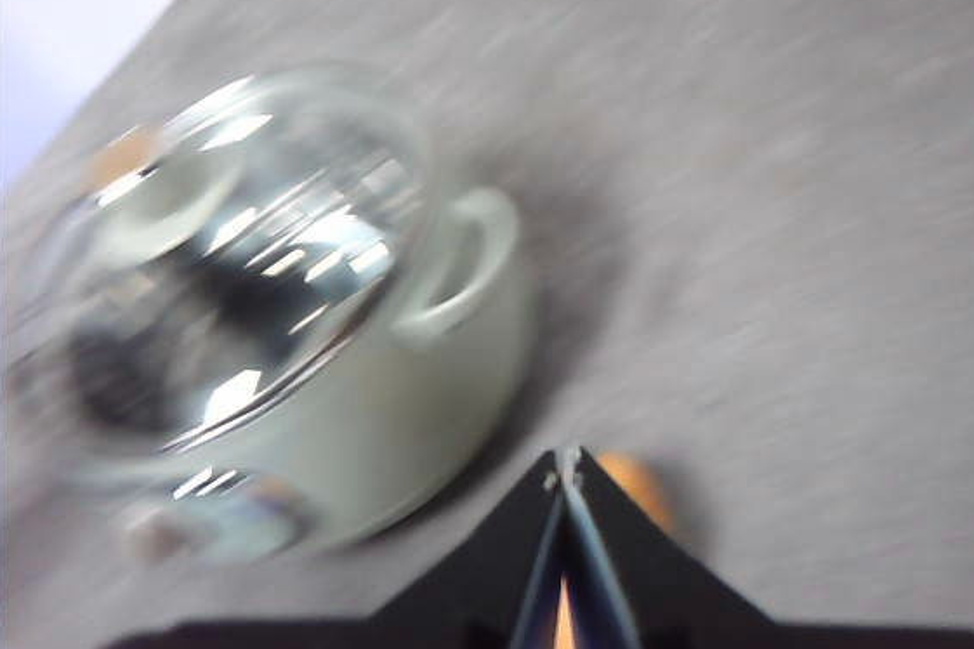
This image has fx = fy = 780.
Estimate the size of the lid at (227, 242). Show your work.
Physical size ≈ 21.7 cm
Edges: (59, 411), (377, 93)
Size in pixels = √((377 - 59)² + (411 - 93)²) = 450 px
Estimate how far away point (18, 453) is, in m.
0.56
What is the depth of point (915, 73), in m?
0.47
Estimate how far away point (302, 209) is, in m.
0.45
